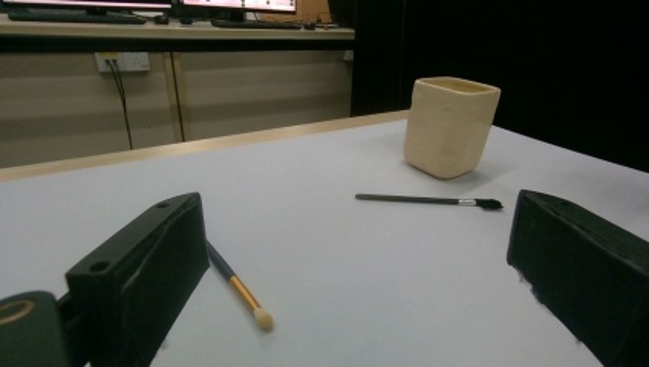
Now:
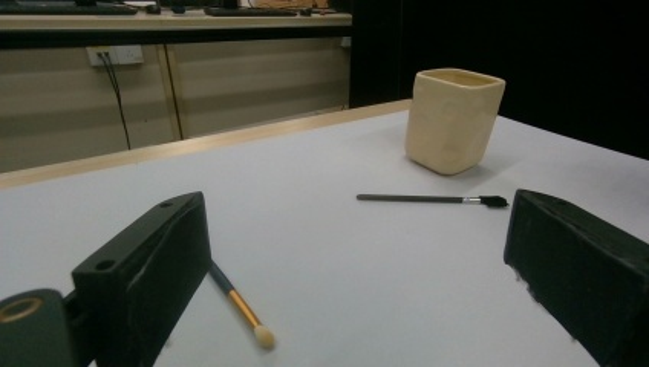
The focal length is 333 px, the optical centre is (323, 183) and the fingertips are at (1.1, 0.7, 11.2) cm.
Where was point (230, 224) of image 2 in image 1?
[231, 218]
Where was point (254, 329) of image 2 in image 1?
[254, 311]
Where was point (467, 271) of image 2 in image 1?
[462, 267]
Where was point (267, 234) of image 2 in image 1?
[267, 228]
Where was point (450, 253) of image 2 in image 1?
[446, 250]
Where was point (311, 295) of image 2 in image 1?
[309, 284]
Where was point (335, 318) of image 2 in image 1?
[333, 305]
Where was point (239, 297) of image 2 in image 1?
[240, 282]
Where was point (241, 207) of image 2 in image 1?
[241, 203]
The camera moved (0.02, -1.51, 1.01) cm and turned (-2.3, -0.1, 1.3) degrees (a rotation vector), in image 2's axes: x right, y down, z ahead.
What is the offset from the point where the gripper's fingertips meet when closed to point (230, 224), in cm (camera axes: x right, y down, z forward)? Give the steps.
In image 1: (231, 218)
Lens distortion: small
Without the rotation = (231, 218) rotated by (2.3, 0.1, -1.3) degrees = (233, 207)
Parallax in y = 207 - 224 = -17 px
Pixels from centre = 207 - 183 = 24 px
Depth = (focal length · move down - pixels from centre · move ahead) / parallax = (333 · (-1.51) - 24 · 1.01) / (-17) = (-502.83 - 24.24) / (-17) = -527.07 / (-17) = 31.0 cm
Right of the camera = (x - centre x) · depth / focal length = (230 - 323) · 31.0 / 333 = -8.7 cm
Down from the camera = (y - centre y) · depth / focal length = (224 - 183) · 31.0 / 333 = 3.8 cm
From the fingertips = (right, down, depth) - fingertips = (-8.7, 3.8, 31.0) - (1.1, 0.7, 11.2) = (-9.8, 3.1, 19.8) cm
Between the fingers? no
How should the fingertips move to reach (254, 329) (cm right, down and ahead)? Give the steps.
In image 1: (254, 311)
Lens distortion: small
Without the rotation = (254, 311) rotated by (2.3, 0.1, -1.3) degrees = (258, 297)
Parallax in y = 297 - 329 = -32 px
Pixels from centre = 297 - 183 = 114 px
Depth = (focal length · move down - pixels from centre · move ahead) / parallax = (333 · (-1.51) - 114 · 1.01) / (-32) = (-502.83 - 115.14) / (-32) = -617.97 / (-32) = 19.3 cm
Right of the camera = (x - centre x) · depth / focal length = (254 - 323) · 19.3 / 333 = -4.0 cm
Down from the camera = (y - centre y) · depth / focal length = (329 - 183) · 19.3 / 333 = 8.5 cm
From the fingertips = (right, down, depth) - fingertips = (-4.0, 8.5, 19.3) - (1.1, 0.7, 11.2) = (-5.1, 7.8, 8.1) cm
Between the fingers? no
